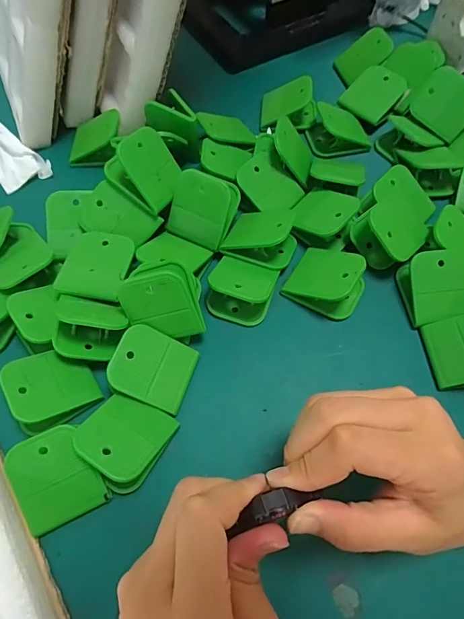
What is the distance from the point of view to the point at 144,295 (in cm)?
26.6

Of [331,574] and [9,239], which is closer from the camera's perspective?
[331,574]

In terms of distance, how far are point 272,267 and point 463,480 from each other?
0.194m

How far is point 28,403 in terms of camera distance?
257 millimetres

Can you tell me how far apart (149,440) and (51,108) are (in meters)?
0.309

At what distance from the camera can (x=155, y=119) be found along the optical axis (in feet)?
1.189

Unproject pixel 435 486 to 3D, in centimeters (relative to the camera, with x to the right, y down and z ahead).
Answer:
(8.4, 7.3, 16.6)

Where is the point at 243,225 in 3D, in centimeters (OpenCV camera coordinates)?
(1.0, -6.9, 33.0)

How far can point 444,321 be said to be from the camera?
292 millimetres

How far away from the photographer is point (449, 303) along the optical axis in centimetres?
29.9

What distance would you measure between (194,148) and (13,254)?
0.178 metres

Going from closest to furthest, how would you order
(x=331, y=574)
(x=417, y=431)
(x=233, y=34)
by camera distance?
(x=417, y=431), (x=331, y=574), (x=233, y=34)

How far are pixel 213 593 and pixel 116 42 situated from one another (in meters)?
0.407

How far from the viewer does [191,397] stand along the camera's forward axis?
11.07 inches

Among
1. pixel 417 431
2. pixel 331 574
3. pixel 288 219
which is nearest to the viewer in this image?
pixel 417 431

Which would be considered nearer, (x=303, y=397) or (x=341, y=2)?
(x=303, y=397)

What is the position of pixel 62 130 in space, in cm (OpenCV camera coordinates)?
(-16.7, -17.6, 39.7)

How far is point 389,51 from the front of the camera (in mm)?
402

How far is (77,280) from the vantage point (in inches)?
11.51

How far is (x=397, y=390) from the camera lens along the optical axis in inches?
7.97

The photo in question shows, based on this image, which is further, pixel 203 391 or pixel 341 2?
pixel 341 2

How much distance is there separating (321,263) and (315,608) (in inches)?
8.84

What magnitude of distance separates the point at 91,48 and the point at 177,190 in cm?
15.6
